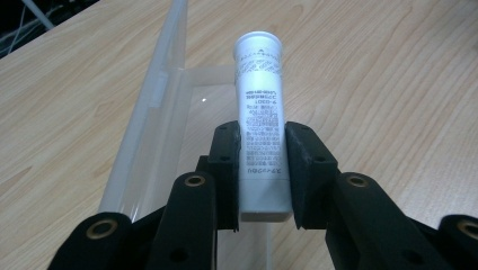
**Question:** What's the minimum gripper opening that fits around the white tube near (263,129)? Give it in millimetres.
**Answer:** 18 millimetres

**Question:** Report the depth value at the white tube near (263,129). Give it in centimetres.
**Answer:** 9.9 centimetres

